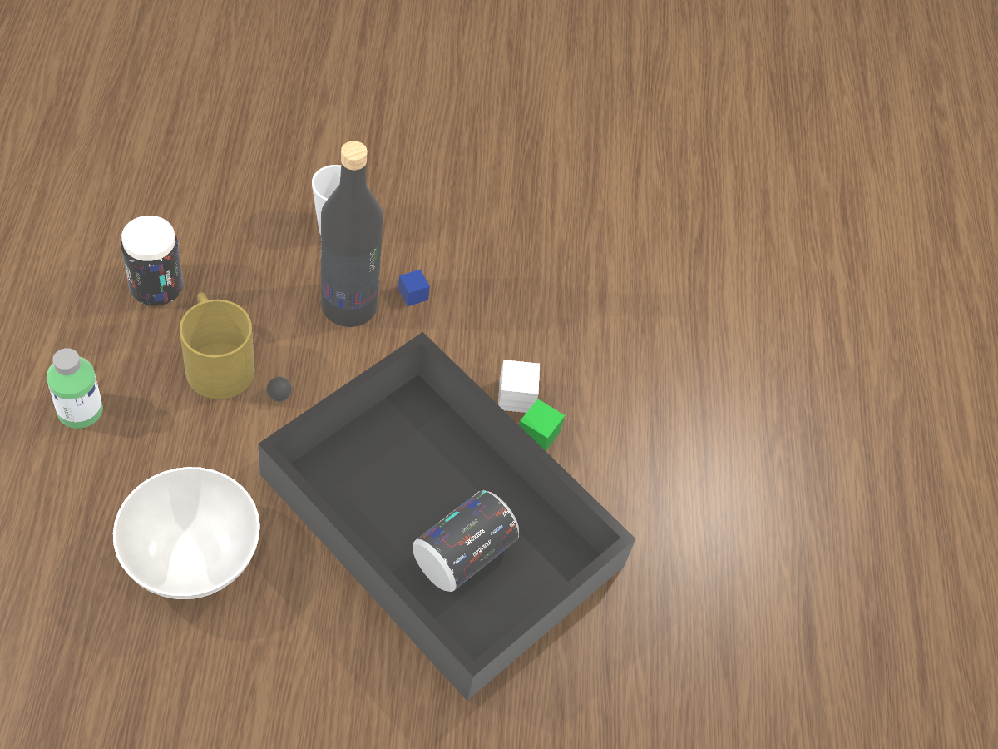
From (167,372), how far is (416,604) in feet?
1.557

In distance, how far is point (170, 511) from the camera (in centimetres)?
161.5

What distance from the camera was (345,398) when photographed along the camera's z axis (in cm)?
166.7

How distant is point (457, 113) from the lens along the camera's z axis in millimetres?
2046

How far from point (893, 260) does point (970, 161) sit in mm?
264

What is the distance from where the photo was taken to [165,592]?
150.8cm

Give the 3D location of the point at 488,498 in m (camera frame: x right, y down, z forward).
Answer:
(-0.012, 0.146, 1.606)

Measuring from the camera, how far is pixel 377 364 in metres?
1.691

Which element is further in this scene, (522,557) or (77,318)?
(77,318)

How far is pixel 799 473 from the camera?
69.33 inches

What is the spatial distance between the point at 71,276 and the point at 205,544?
1.454 feet

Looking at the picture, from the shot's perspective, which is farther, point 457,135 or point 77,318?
point 457,135

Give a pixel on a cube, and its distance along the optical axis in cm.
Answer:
(413, 287), 181.8 cm

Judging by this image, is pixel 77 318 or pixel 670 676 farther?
pixel 77 318

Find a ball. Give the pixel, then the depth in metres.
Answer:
(279, 389), 1.710 metres

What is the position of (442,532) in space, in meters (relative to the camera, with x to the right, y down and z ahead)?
(-0.065, 0.183, 1.575)

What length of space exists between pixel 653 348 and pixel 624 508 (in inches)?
9.95

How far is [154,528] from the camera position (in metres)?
1.604

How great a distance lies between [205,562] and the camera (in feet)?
5.241
